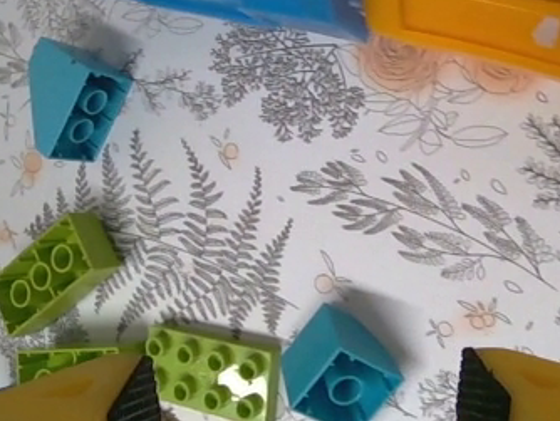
Input: The small blue brick at (342, 368) less wide than 0.8 in?
[1] No
[2] Yes
Output: 1
Input: Is the orange-yellow bin or the lime brick at (212, 376) the nearer one?
[1] the lime brick
[2] the orange-yellow bin
Output: 2
Input: The lime brick at (212, 376) from the orange-yellow bin at (530, 15), distance?
[1] 3.7 in
[2] 7.7 in
Output: 2
